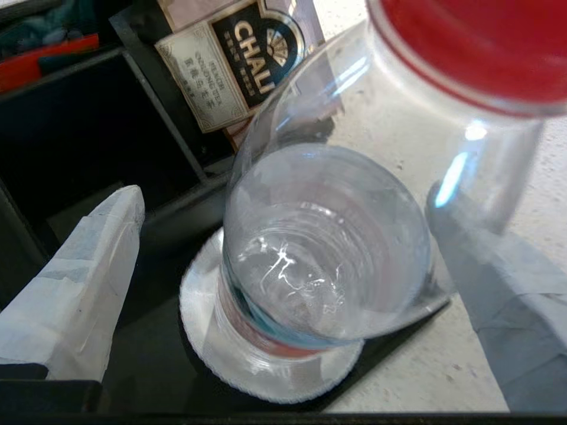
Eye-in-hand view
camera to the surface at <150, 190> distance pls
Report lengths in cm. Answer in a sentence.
Relative to the camera, the surface at <150, 190> sits at a depth of 23 centimetres.
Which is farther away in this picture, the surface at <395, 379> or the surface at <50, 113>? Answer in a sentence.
Comparing how far the surface at <395, 379> and the surface at <50, 113> are from the camera, the farther is the surface at <395, 379>.
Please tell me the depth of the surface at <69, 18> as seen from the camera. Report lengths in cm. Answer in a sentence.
The surface at <69, 18> appears at a camera distance of 19 centimetres.
